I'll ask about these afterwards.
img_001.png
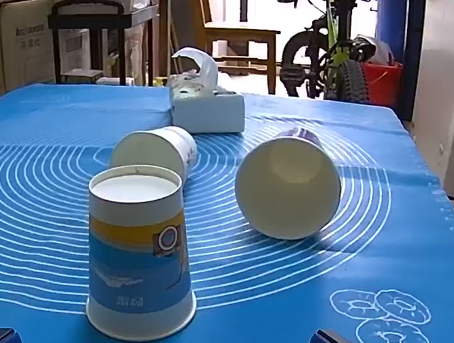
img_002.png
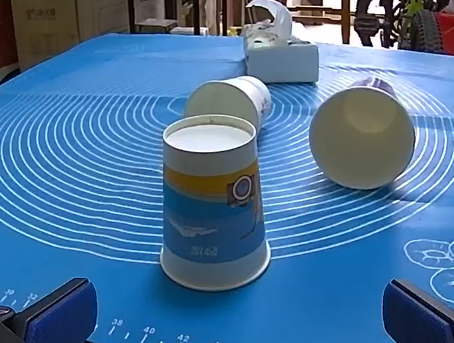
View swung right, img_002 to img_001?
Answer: yes
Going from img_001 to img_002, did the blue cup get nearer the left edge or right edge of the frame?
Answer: right edge
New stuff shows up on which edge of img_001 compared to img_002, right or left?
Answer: right
